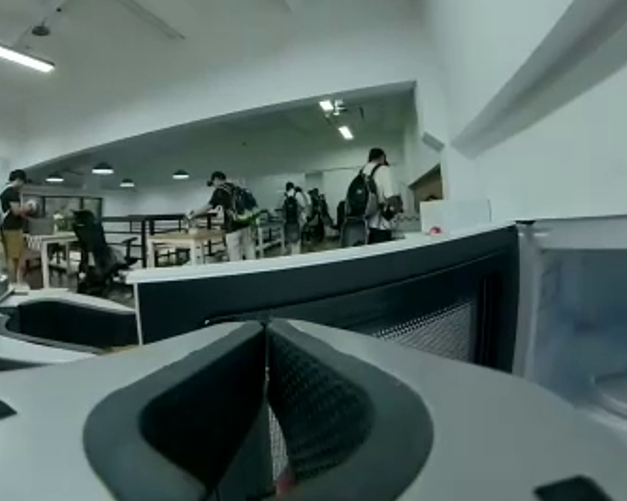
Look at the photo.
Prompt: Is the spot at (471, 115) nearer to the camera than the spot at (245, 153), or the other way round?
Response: spot at (471, 115)

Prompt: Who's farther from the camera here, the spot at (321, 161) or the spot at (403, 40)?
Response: spot at (321, 161)

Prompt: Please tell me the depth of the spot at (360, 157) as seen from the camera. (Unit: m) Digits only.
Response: 4.50

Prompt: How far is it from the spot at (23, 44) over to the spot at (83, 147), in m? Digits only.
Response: 1.82

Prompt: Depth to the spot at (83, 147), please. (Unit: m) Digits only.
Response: 3.34

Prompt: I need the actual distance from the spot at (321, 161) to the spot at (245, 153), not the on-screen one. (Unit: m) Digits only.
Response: 1.29

